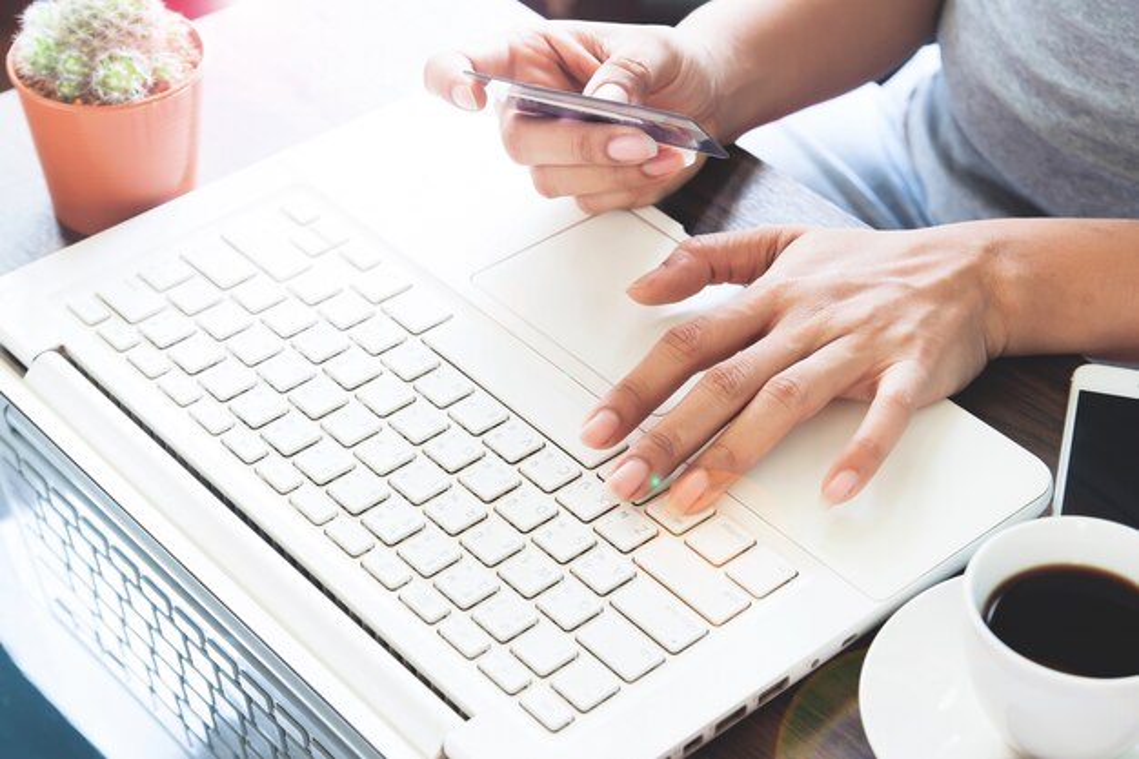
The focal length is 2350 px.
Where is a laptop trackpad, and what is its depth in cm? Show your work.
Location: (594, 292)
Opposite edges: (473, 277), (737, 292)
Size in the image = √((737 - 473)² + (292 - 277)²) = 264 px
Physical size ≈ 9.4 cm
Depth = focal length × physical size / size in the image = 2350 × 9.4 / 264 = 83.7 cm
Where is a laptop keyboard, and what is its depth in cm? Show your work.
Location: (426, 461)
Opposite edges: (159, 264), (683, 652)
Size in the image = √((683 - 159)² + (652 - 264)²) = 652 px
Physical size ≈ 21.2 cm
Depth = focal length × physical size / size in the image = 2350 × 21.2 / 652 = 76.4 cm
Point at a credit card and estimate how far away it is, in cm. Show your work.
Location: (601, 113)
Opposite edges: (466, 73), (726, 151)
Size in the image = √((726 - 466)² + (151 - 73)²) = 271 px
Physical size ≈ 9.5 cm
Depth = focal length × physical size / size in the image = 2350 × 9.5 / 271 = 82.4 cm
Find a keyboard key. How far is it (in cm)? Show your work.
Location: (692, 579)
Opposite edges: (645, 546), (739, 612)
Size in the image = √((739 - 645)² + (612 - 546)²) = 115 px
Physical size ≈ 3.6 cm
Depth = focal length × physical size / size in the image = 2350 × 3.6 / 115 = 73.6 cm
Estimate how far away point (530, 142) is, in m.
0.859
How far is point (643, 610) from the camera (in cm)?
72.2
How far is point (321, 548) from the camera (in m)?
0.740
